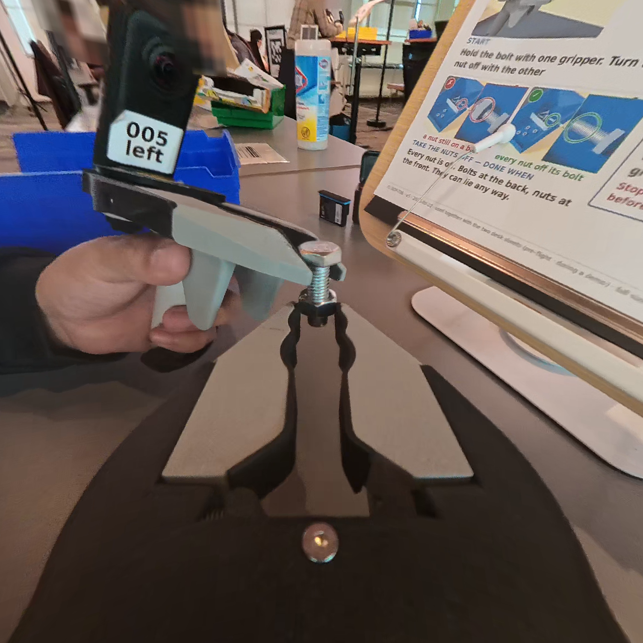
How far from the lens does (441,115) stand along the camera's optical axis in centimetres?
23.1

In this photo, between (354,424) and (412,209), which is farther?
(412,209)

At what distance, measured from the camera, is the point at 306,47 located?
70.4cm

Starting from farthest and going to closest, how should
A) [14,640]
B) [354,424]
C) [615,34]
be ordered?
[615,34], [354,424], [14,640]

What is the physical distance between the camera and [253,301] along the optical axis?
18.1cm

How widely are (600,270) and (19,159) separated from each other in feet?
2.110

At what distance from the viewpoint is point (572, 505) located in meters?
0.175

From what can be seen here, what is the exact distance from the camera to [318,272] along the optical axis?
0.415 feet

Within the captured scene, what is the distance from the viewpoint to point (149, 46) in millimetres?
164

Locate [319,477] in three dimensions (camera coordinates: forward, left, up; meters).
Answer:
(0.181, 0.001, -0.096)

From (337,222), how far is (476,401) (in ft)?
1.086

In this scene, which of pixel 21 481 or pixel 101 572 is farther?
pixel 21 481

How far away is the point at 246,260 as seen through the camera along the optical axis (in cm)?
12.1

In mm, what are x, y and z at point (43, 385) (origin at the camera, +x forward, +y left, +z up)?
(226, 210, -49)

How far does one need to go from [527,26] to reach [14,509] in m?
0.413

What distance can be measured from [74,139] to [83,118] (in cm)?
97.9

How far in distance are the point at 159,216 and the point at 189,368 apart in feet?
0.482

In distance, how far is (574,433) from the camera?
0.678 ft

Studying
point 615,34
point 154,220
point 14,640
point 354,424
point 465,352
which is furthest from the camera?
point 465,352

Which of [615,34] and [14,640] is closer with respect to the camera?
[14,640]

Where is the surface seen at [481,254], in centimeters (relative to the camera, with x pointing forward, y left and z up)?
(19.6, -10.2, 4.2)

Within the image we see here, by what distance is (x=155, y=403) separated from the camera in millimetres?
217

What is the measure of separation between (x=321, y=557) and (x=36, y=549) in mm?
191
